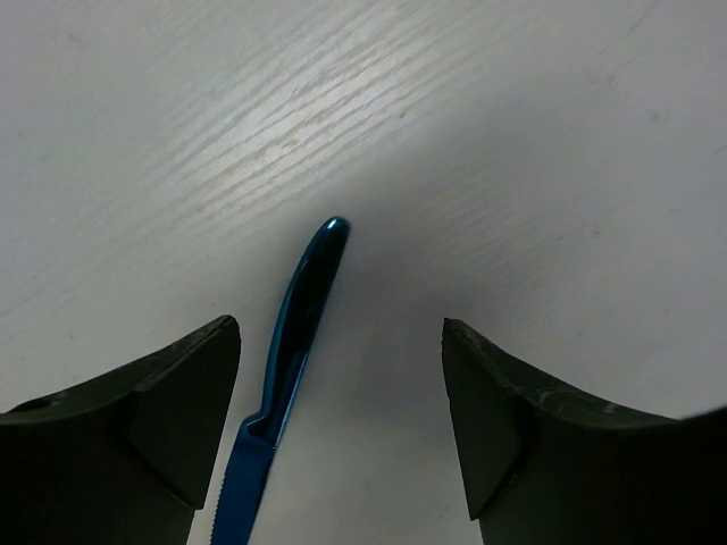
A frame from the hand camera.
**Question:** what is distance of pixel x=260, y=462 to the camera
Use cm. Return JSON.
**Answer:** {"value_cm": 20.8}

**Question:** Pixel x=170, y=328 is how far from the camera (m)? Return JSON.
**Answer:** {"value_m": 0.193}

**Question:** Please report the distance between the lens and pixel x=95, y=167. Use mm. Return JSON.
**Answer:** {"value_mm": 176}

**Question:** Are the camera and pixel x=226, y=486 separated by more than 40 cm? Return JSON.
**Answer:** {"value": false}

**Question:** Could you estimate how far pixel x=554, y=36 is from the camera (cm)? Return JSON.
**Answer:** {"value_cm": 16.2}

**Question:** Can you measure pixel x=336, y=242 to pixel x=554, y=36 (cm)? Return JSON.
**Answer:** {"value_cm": 11.1}

